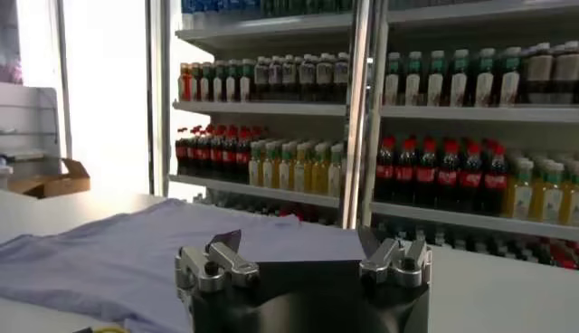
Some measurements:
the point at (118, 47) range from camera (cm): 237
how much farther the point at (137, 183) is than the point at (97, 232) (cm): 218
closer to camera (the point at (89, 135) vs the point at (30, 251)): point at (30, 251)
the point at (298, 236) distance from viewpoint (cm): 48
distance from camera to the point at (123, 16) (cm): 228
